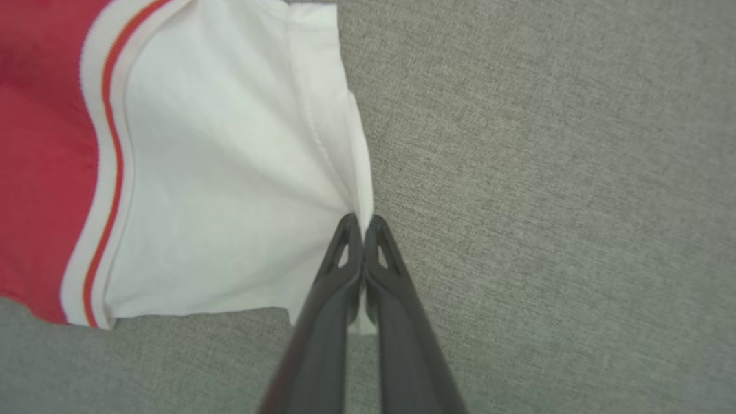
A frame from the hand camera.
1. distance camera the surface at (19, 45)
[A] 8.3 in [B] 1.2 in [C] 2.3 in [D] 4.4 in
[D] 4.4 in
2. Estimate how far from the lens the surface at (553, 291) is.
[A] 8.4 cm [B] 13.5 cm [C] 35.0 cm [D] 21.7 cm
[B] 13.5 cm
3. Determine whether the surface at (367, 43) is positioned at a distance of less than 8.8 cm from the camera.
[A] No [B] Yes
[A] No
